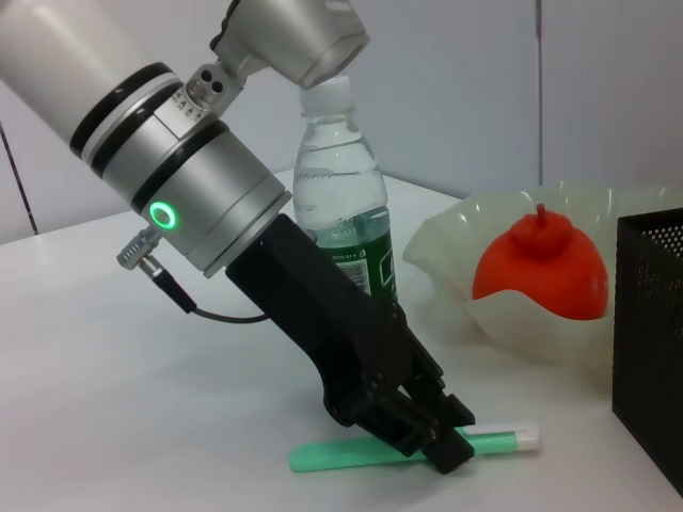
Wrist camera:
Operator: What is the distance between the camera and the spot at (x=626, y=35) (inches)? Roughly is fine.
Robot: Around 19 in.
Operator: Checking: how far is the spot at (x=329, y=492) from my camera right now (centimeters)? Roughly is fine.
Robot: Around 32 cm.
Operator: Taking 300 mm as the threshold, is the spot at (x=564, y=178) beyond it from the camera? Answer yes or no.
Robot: Yes.
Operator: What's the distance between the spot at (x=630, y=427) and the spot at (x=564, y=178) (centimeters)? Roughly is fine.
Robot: Around 30 cm.
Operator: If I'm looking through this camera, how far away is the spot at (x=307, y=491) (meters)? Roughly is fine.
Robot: Around 0.32 m.
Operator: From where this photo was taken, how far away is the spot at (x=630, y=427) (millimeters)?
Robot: Around 330 mm.
